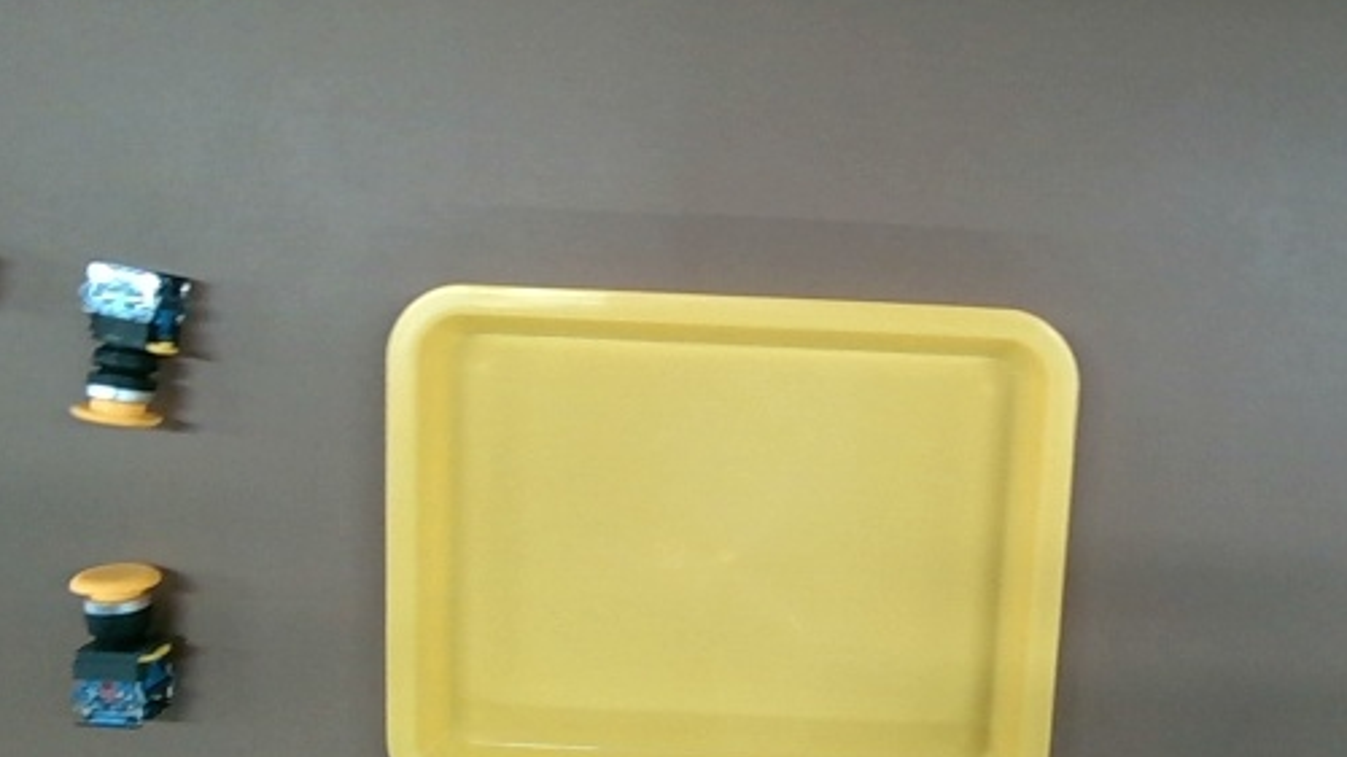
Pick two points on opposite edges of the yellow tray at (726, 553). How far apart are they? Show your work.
True size ≈ 33.1 cm
Edge pixels: (389, 545), (1062, 573)
Size in pixels = √((1062 - 389)² + (573 - 545)²) = 674 px
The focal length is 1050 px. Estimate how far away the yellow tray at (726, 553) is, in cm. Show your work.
Distance = focal length × true size / size in pixels = 1050 × 33.1 / 674 = 51.6 cm
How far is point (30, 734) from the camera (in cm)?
55.0
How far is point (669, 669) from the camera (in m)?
0.544
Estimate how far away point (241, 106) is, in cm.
51.3
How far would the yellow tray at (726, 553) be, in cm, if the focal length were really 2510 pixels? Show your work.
Distance = focal length × true size / size in pixels = 2510 × 33.1 / 674 = 123.3 cm
